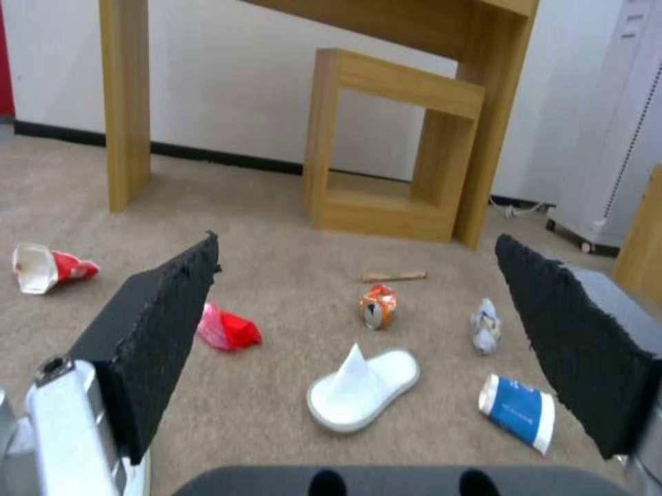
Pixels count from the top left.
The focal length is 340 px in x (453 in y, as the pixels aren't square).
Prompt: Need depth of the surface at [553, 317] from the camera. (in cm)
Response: 9.7 centimetres

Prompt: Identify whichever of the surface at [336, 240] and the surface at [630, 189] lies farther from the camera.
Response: the surface at [630, 189]

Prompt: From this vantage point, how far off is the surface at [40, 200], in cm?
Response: 100.3 centimetres

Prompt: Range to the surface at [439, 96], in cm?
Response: 120.8 centimetres

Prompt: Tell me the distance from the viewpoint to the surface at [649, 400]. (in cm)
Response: 7.5 centimetres

